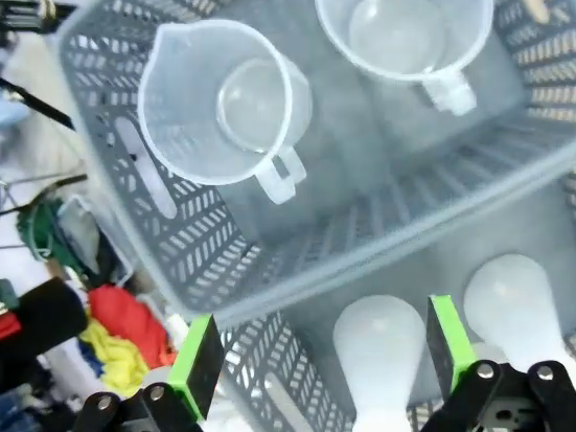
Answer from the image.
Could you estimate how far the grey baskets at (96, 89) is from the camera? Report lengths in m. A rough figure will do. Estimated at 0.24 m.
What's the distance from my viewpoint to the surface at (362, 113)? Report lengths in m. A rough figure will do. The surface at (362, 113) sits about 0.30 m away.
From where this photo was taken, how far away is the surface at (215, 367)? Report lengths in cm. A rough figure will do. 13 cm.
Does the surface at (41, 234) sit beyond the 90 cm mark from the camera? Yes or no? Yes
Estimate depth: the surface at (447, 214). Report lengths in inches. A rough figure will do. 7 in.
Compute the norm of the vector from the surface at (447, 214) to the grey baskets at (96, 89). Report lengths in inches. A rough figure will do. Roughly 10 in.
